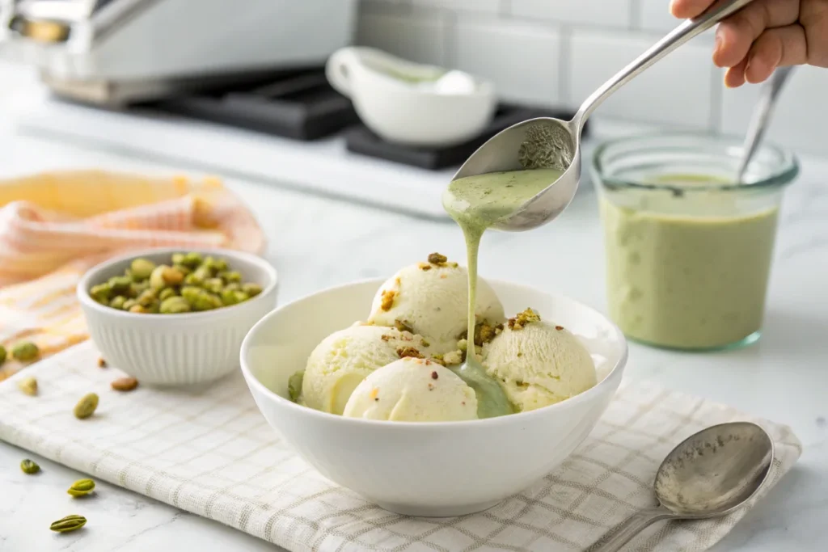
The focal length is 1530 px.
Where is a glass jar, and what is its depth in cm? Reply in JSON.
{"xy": [688, 237], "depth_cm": 69.8}
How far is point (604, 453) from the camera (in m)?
0.623
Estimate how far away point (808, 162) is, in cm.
97.2
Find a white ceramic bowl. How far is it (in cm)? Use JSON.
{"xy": [437, 445], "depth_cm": 54.7}
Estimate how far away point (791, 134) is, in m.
0.978
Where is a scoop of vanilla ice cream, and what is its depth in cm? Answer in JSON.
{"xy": [413, 394], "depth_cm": 57.0}
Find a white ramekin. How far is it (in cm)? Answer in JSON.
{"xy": [176, 333], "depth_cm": 67.3}
